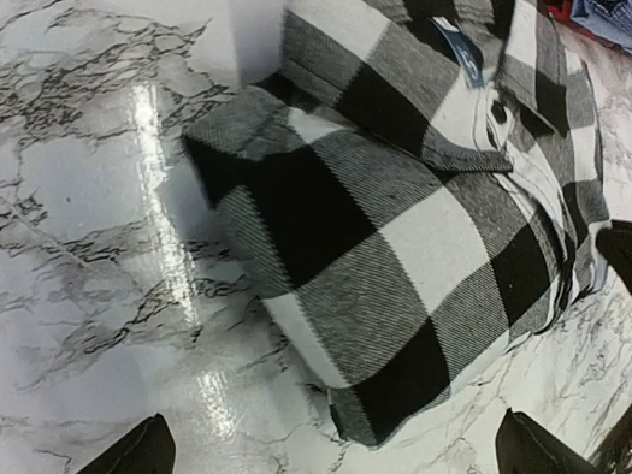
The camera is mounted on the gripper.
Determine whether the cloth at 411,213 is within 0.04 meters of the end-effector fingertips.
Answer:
no
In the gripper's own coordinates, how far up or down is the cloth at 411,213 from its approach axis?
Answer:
up by 0.038 meters
